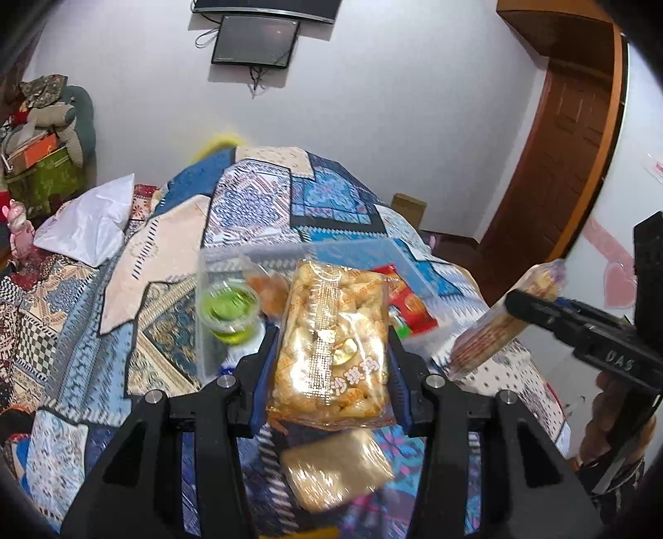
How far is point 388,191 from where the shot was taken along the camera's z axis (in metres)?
1.630

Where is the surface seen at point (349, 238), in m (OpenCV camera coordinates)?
(0.032, -0.054, 0.469)

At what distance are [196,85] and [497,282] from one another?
8.184ft

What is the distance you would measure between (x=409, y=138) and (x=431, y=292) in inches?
56.89

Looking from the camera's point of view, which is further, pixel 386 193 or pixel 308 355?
pixel 386 193

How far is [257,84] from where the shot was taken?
3.348ft

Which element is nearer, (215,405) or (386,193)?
(215,405)

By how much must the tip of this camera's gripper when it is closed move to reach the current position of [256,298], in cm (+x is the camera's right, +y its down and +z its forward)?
(-6.8, -0.7, 8.9)

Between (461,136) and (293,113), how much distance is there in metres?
1.138

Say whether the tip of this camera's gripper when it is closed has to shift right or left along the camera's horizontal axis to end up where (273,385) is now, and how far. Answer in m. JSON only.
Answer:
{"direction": "left", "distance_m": 0.022}

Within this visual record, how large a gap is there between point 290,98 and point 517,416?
1.442 metres

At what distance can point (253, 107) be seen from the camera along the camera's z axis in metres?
1.097

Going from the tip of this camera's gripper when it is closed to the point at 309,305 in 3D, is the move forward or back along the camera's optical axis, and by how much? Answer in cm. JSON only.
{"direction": "back", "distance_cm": 2.3}

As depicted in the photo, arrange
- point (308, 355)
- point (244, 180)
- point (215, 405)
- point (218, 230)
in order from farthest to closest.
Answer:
point (244, 180) → point (218, 230) → point (308, 355) → point (215, 405)

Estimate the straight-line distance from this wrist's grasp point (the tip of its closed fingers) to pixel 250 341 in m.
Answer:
0.106

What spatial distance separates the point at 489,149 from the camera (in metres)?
1.539

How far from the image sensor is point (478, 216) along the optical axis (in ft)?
6.422

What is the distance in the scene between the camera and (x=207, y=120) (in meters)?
1.068

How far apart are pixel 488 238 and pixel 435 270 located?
74.51 inches

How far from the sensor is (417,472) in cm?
16.9

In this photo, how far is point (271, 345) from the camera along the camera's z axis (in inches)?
3.70

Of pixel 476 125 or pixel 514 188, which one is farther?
pixel 514 188

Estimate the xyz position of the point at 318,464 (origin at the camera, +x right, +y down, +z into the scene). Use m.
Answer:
(-0.010, 0.144, 0.146)

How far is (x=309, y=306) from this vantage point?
4.25 inches

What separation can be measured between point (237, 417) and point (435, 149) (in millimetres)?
1797

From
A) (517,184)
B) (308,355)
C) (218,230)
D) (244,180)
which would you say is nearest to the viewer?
(308,355)

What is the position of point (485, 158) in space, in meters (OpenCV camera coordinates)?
(1.190, -0.850, 1.588)
